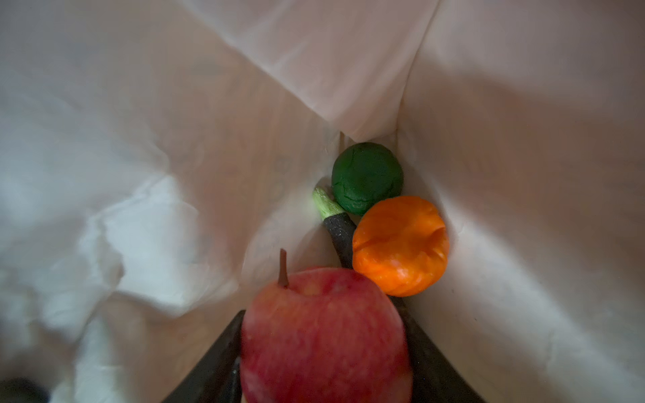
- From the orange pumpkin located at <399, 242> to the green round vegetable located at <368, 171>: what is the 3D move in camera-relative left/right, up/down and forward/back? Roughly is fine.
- left: 1 cm, up: 5 cm and forward: 5 cm
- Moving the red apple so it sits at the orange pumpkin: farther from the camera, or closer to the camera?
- farther
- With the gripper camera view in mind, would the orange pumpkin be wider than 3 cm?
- yes
